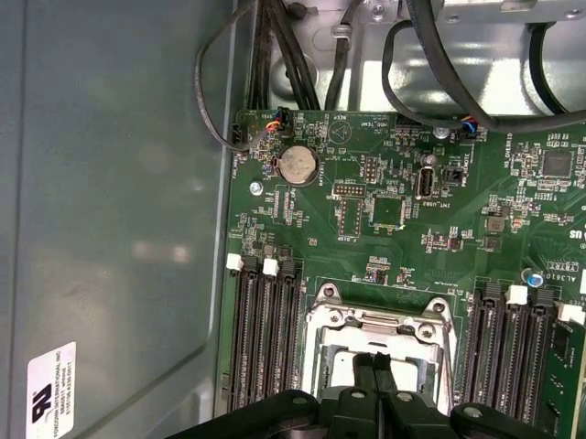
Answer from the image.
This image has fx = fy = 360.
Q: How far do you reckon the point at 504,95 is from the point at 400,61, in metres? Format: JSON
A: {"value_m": 0.06}
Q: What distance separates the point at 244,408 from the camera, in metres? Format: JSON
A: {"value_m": 0.10}
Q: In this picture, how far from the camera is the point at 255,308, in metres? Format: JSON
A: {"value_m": 0.20}
